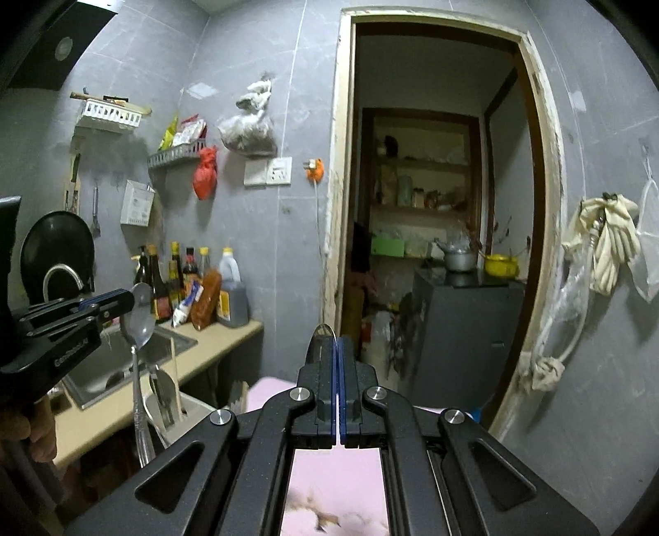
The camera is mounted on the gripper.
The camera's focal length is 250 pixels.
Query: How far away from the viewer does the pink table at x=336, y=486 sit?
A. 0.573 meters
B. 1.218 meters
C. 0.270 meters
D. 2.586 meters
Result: C.
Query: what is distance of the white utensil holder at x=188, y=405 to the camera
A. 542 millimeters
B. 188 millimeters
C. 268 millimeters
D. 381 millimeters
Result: C.
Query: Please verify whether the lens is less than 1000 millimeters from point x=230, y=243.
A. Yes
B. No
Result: A.
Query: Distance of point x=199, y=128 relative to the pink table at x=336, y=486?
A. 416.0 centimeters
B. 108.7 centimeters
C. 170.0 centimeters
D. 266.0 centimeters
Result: B.
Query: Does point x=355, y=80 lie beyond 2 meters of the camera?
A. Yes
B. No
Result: B.
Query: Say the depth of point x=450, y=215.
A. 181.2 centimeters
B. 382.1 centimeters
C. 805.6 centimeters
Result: A.
